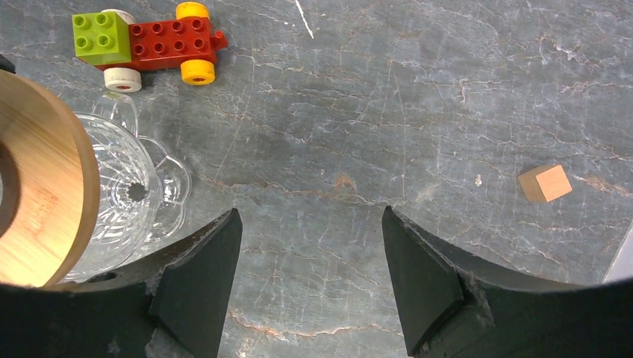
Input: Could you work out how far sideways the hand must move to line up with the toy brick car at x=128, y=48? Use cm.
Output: left: 14.7 centimeters
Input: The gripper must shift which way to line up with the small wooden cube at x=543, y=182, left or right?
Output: right
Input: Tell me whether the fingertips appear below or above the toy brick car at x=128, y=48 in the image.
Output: below
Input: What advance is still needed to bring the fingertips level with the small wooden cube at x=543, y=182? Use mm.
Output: 90 millimeters
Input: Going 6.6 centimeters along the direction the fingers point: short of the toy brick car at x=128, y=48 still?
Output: yes
